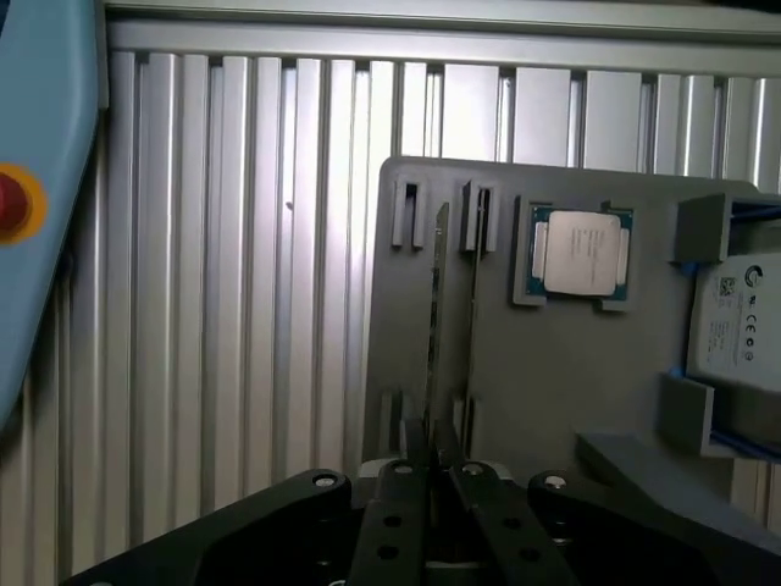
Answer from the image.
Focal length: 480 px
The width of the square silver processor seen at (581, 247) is 49 millimetres.
